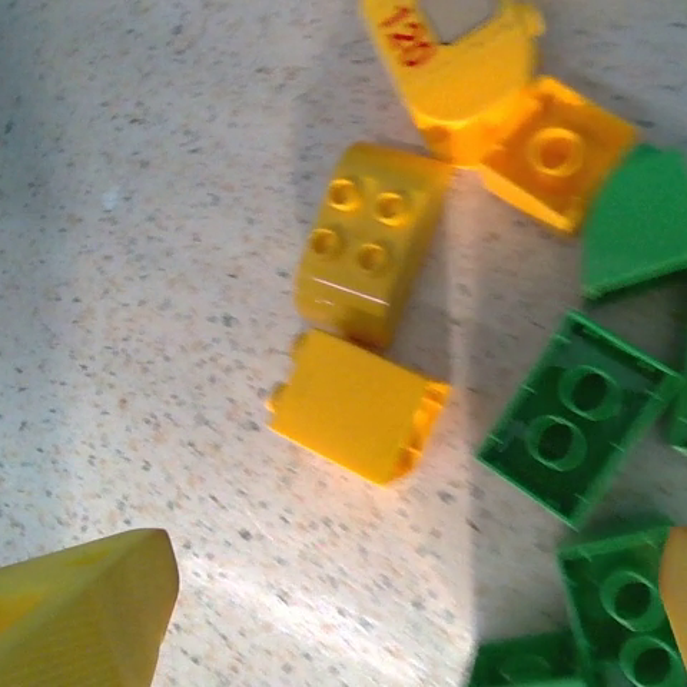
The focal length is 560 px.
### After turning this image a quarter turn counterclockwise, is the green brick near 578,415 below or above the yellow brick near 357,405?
above

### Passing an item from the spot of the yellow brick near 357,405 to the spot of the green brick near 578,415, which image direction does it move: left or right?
right

